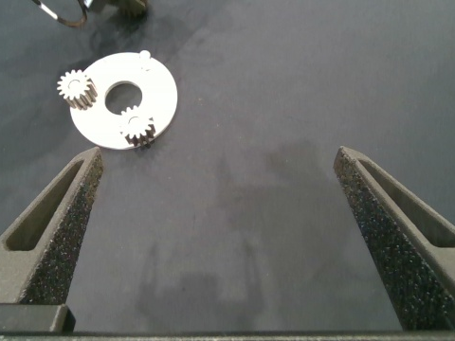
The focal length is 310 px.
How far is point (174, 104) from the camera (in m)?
0.395
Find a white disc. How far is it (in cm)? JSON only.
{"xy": [127, 67], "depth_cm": 41.3}
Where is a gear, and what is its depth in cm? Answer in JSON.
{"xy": [77, 86], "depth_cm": 37.7}
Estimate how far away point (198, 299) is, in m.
0.327
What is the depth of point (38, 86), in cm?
41.7
